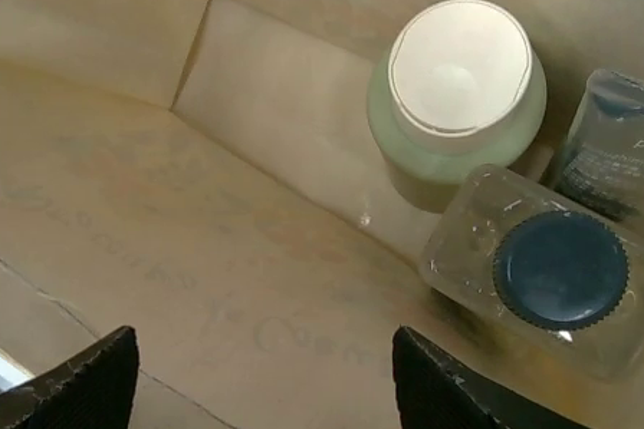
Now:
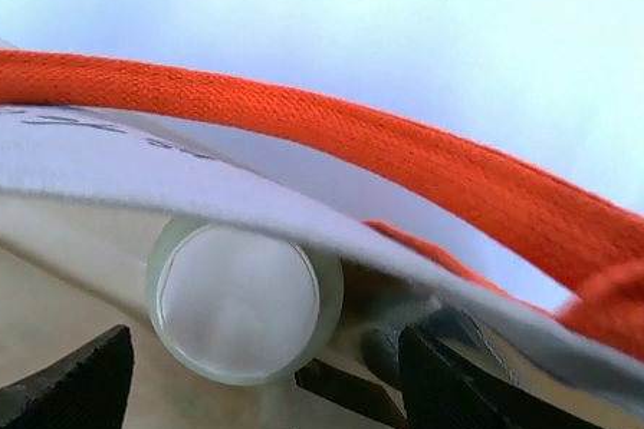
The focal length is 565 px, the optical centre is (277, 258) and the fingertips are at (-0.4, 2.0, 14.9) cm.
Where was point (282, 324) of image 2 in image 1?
[495, 81]
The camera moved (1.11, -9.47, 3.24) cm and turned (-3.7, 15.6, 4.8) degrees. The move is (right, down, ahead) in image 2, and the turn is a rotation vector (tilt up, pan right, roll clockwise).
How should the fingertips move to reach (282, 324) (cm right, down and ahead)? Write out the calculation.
In image 1: (495, 81)
Lens distortion: small
Corrected for the turn = (495, 81) rotated by (3.7, -15.6, -4.8) degrees = (318, 41)
Disparity in y = 41 - 324 = -283 px
Pixels from centre = 41 - 258 = -217 px
Depth = (focal length * move down - pixels from centre * move ahead) / disparity = (565 * (-9.47) - (-217) * 3.24) / (-283) = (-5350.55 - (-703.08)) / (-283) = -4647.47 / (-283) = 16.4 cm
Right of the camera = (x - centre x) * depth / focal length = (282 - 277) * 16.4 / 565 = 0.1 cm
Down from the camera = (y - centre y) * depth / focal length = (324 - 258) * 16.4 / 565 = 1.9 cm
Offset = (right, down, depth) - fingertips = (0.1, 1.9, 16.4) - (-0.4, 2.0, 14.9) = (0.5, -0.1, 1.5) cm
Between the fingers? maybe
